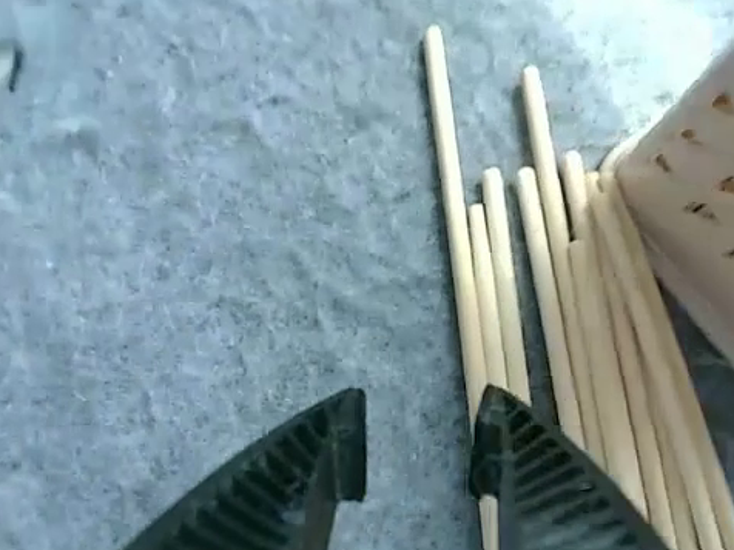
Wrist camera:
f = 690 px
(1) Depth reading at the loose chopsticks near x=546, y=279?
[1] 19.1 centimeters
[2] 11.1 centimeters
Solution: [1]
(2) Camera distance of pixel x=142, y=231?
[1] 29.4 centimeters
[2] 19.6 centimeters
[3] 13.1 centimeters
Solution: [2]
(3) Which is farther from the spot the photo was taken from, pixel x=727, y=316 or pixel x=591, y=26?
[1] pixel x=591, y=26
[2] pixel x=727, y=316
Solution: [1]
